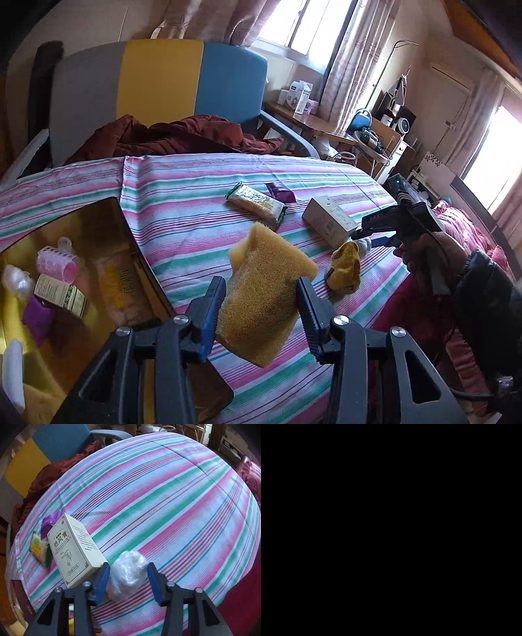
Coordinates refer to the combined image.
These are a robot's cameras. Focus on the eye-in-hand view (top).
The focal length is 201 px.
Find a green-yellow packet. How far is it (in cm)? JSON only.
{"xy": [258, 202], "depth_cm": 36.2}
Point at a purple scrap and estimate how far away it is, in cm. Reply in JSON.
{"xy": [280, 193], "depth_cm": 39.6}
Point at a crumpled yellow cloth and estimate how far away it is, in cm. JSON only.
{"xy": [345, 271], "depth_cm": 26.0}
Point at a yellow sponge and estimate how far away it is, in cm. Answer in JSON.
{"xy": [264, 287], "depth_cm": 11.2}
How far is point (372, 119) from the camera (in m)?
1.803
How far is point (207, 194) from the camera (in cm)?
36.3
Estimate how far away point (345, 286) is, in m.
0.259
